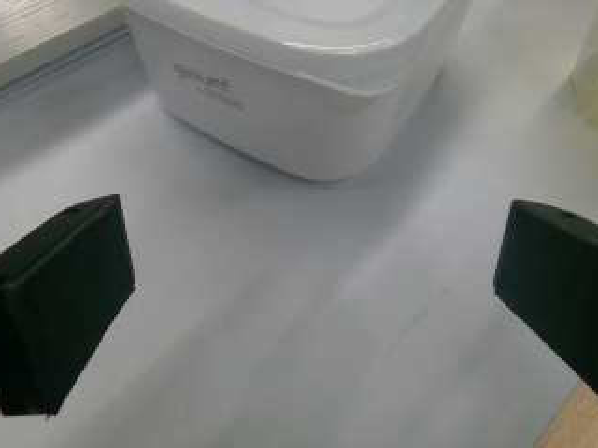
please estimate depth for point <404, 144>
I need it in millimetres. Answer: ~170 millimetres
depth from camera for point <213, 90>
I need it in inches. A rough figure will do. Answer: ~5 inches
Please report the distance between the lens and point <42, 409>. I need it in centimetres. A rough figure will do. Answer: ~7 centimetres
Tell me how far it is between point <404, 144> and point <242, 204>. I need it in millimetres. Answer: ~72 millimetres
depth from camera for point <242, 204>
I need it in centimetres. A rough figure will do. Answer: ~15 centimetres
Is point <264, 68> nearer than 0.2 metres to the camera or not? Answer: yes
